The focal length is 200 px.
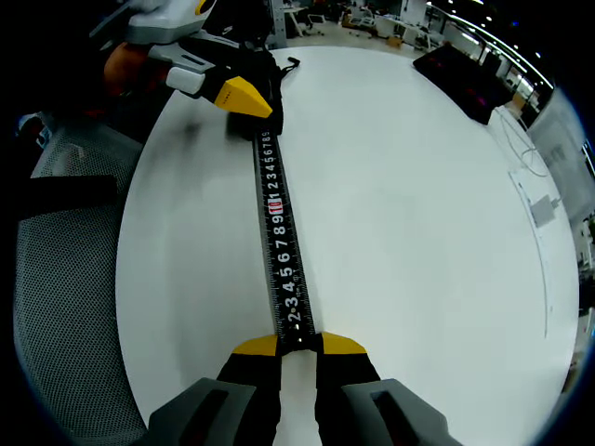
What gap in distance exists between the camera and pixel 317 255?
14.3cm

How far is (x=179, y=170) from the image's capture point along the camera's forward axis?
0.180m

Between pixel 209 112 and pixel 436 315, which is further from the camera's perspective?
pixel 209 112

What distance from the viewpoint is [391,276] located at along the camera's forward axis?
136mm

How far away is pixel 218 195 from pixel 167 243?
0.215 feet

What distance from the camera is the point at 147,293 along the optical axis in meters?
0.137

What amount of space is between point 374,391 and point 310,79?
33.5 centimetres

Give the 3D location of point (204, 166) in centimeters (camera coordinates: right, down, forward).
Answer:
(-9.8, -7.3, 17.8)

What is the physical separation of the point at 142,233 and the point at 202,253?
3.33 inches

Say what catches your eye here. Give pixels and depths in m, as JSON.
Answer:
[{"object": "blade", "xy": [280, 251], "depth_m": 0.126}]

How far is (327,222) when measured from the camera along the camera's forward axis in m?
0.151

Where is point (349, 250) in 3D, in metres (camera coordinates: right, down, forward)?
(0.037, 0.010, 0.144)

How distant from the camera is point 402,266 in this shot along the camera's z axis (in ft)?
0.455

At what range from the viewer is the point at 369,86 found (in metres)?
0.218

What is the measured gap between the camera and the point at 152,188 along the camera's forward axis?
0.176 meters

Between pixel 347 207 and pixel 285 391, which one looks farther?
pixel 347 207

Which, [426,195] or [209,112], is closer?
[426,195]

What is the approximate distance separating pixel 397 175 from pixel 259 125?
144mm
